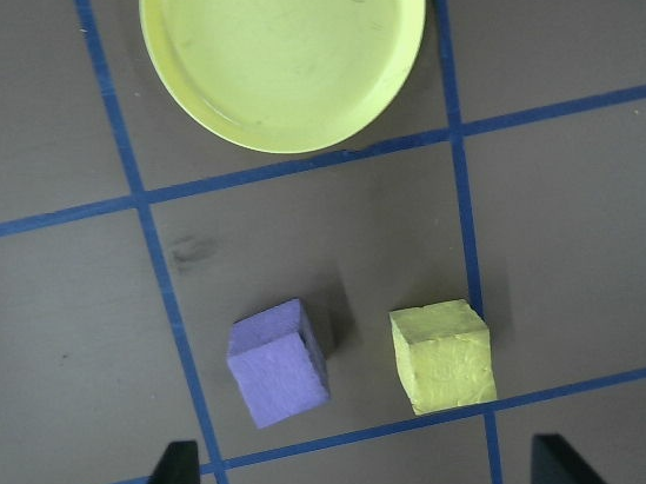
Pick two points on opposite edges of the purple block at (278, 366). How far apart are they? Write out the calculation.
Physical size ~ 8.3 cm
Opposite edges: (256, 313), (298, 413)
Size in pixels = sqrt((298 - 256)**2 + (413 - 313)**2) = 108 px
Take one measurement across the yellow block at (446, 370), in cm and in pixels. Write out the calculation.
Physical size ~ 8.3 cm
Opposite edges: (434, 304), (453, 407)
Size in pixels = sqrt((453 - 434)**2 + (407 - 304)**2) = 105 px
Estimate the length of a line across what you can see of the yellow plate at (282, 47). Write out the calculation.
Physical size ~ 18.4 cm
Opposite edges: (151, 59), (415, 59)
Size in pixels = 415 - 151 = 264 px
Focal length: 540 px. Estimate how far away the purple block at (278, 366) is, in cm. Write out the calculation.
Depth = focal length * physical size / size in pixels = 540 * 8.3 / 108 = 41.5 cm
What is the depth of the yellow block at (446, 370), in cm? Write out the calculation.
Depth = focal length * physical size / size in pixels = 540 * 8.3 / 105 = 42.7 cm
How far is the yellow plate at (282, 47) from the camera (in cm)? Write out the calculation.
Depth = focal length * physical size / size in pixels = 540 * 18.4 / 264 = 37.6 cm
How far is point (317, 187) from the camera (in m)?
0.418
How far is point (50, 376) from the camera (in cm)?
44.7
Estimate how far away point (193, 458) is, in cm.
13.9
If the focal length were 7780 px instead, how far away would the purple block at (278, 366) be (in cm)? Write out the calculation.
Depth = focal length * physical size / size in pixels = 7780 * 8.3 / 108 = 597.9 cm
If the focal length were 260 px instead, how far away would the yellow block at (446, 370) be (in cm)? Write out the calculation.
Depth = focal length * physical size / size in pixels = 260 * 8.3 / 105 = 20.6 cm
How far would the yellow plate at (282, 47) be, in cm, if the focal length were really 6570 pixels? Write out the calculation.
Depth = focal length * physical size / size in pixels = 6570 * 18.4 / 264 = 457.9 cm
